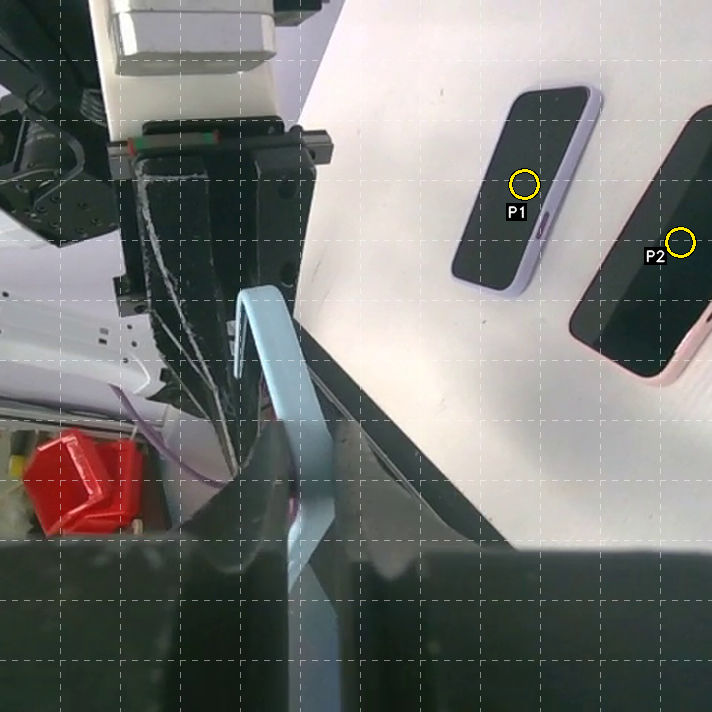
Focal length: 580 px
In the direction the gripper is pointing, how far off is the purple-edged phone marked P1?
Around 27.7 cm.
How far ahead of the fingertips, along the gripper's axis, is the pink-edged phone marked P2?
Around 16.8 cm.
